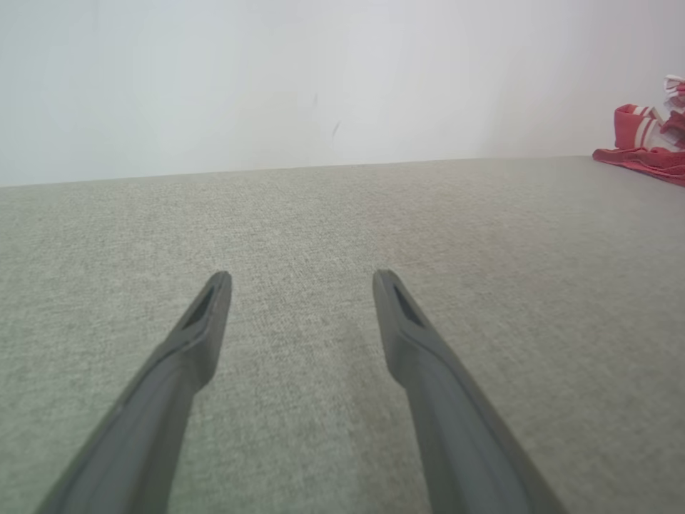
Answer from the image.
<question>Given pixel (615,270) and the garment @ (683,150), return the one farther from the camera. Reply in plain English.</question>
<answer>Farther: the garment @ (683,150)</answer>
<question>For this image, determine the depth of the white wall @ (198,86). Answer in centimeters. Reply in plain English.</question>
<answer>Roughly 39.1 centimetres.</answer>
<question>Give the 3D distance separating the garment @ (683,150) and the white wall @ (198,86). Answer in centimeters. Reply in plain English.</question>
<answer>It's about 53.9 centimetres.</answer>
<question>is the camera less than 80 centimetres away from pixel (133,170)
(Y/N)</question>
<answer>Y.</answer>
